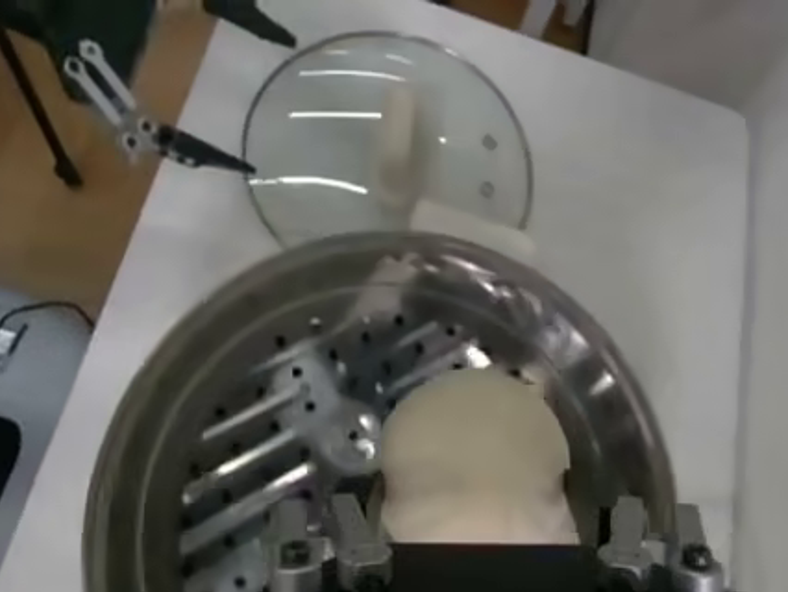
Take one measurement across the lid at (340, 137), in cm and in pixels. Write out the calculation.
True size ~ 27.4 cm
Edges: (244, 145), (519, 125)
Size in pixels = sqrt((519 - 244)**2 + (145 - 125)**2) = 276 px
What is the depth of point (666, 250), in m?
0.625
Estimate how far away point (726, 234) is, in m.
0.645
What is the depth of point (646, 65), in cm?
107.6
